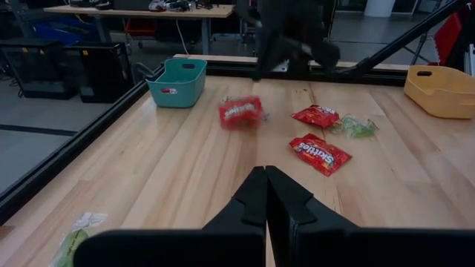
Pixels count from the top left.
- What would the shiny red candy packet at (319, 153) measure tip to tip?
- 3.2 inches
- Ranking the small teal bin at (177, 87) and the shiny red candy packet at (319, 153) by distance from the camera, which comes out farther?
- The small teal bin
